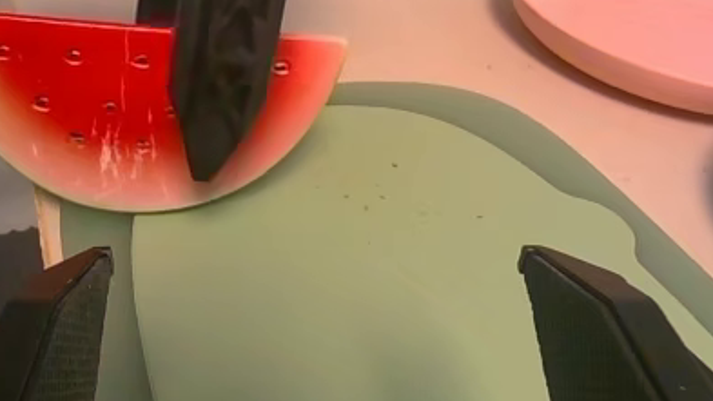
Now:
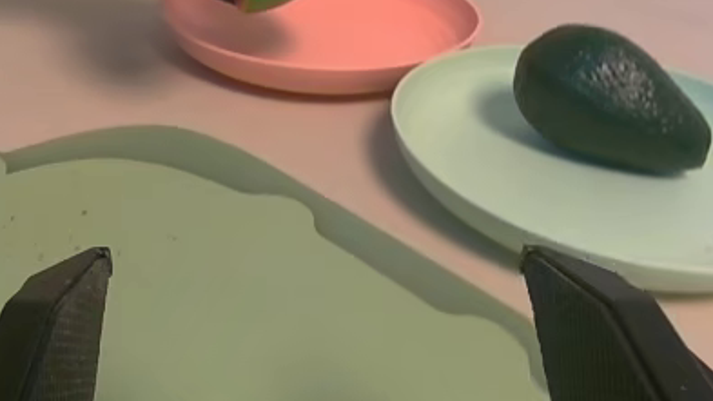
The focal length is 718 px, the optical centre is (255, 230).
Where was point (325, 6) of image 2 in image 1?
[697, 12]
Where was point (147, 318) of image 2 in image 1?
[437, 289]
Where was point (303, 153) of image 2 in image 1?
[636, 166]
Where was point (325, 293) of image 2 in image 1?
hidden
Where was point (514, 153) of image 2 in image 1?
out of view
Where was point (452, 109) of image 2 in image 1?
out of view
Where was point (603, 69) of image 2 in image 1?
out of view
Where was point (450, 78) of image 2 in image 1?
out of view
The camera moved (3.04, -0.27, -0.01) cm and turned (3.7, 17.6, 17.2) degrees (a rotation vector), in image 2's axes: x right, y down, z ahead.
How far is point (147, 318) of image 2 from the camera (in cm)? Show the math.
In image 1: (437, 289)
Lens distortion: small
Corrected for the turn = (437, 289) rotated by (-3.7, -17.6, -17.2) degrees = (232, 310)
Parallax in x = 232 − 147 = 85 px
Pixels from centre = 232 − 255 = -23 px
Depth = (focal length × move right − pixels from centre × move ahead) ÷ parallax = (718 × 3.04 − (-23) × (-0.01)) ÷ 85 = (2182.72 − 0.23) ÷ 85 = 2182.49 ÷ 85 = 25.7 cm
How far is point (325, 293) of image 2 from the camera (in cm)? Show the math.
In image 1: hidden, so can't triangulate
Depth by eye ≈ 27.2 cm
